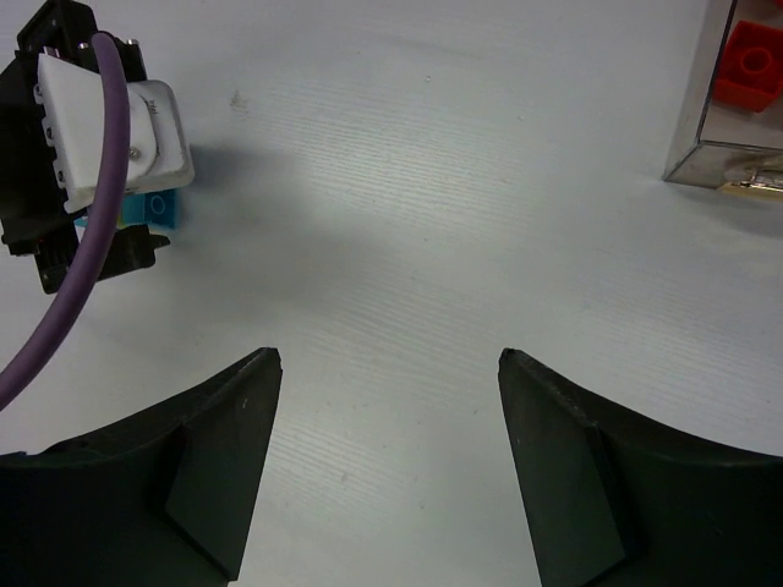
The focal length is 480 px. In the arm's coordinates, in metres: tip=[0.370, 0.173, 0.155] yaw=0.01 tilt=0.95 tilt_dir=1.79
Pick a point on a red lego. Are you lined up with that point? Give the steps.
Red lego: pixel (746, 73)
Where the gripper would land if lowered vertically: (460, 340)
Gap right in the image ≈ 0.149 m
Gap up in the image ≈ 0.134 m
Image right, in the arm's axes = (cos(yaw), sin(yaw)) = (cos(0.01), sin(0.01)) = (1.000, 0.010)
Image up, in the arm's axes = (-sin(yaw), cos(yaw)) = (-0.010, 1.000)
Move = gap right · image right + gap up · image up = 0.149 · (1.000, 0.010) + 0.134 · (-0.010, 1.000) = (0.148, 0.135) m
Target = tip + move = (0.370, 0.173) + (0.148, 0.135) = (0.518, 0.308) m
Length of the move = √(0.148² + 0.135²) = 0.200 m
Lined up (within 0.02 m)? 0.200 ≥ 0.02, so no
